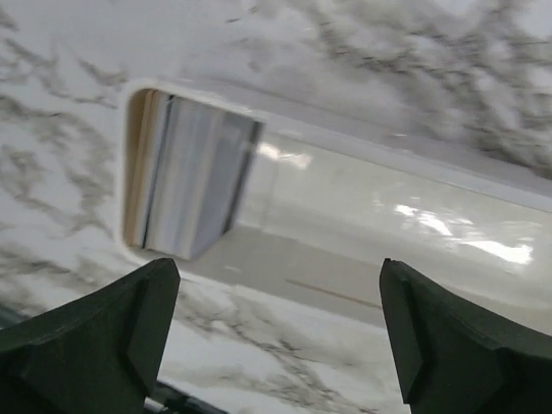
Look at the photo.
Compute the depth of the spot at pixel [427, 30] in camera coordinates. [centimeters] Just the number. Answer: 19.7
What is the direct line distance between the spot at pixel [427, 30] and the spot at pixel [104, 90] in centimeters? Just the number. Answer: 18.6
Which has more distance from the camera: the spot at pixel [57, 387] or the spot at pixel [214, 307]? Answer: spot at pixel [214, 307]
Tell me if the spot at pixel [395, 258] is beyond 30 centimetres from the camera. (Y/N) Answer: N
What distance is the spot at pixel [412, 354] from the camera at in centimeters? Just the number. Answer: 10.9
